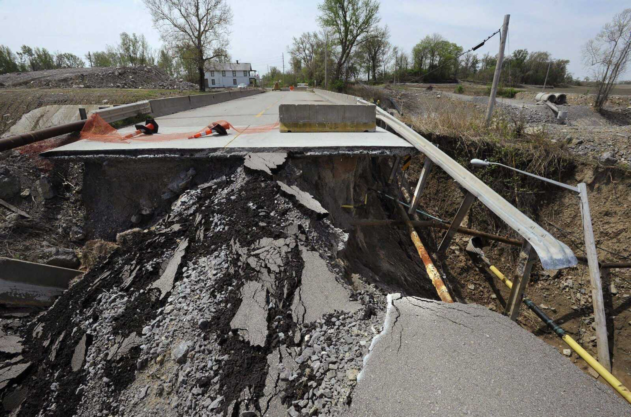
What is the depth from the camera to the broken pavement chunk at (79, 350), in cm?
264.3
